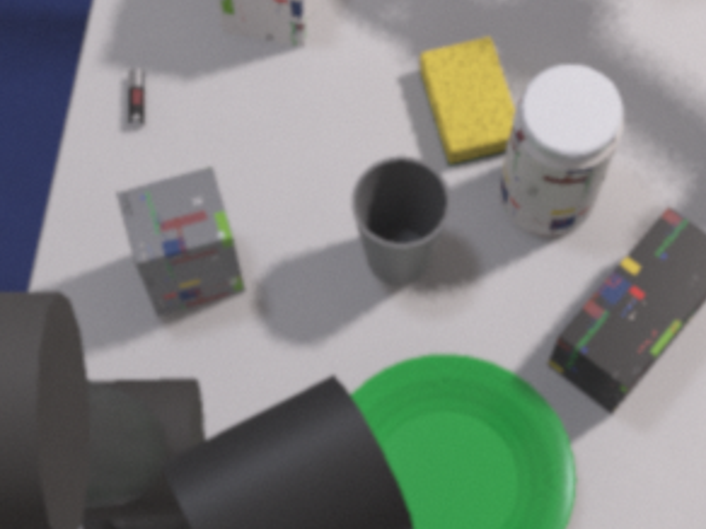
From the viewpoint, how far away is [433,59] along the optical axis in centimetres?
119.9

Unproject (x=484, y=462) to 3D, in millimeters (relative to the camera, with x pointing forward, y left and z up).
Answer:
(1096, -102, -154)

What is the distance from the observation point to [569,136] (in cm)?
103.8

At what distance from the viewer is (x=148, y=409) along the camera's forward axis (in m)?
0.856

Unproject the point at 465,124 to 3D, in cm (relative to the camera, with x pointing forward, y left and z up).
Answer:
(117.6, -9.1, 11.4)

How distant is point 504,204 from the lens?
116.7 centimetres

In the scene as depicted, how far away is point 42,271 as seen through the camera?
3.817 feet

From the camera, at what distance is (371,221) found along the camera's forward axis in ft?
3.726

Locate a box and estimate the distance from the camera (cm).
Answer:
(639,310), 107.0 cm

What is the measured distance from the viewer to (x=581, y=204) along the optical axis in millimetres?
1117

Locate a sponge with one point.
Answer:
(467, 100)

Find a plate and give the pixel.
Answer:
(470, 472)

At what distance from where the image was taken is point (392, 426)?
1.106 meters
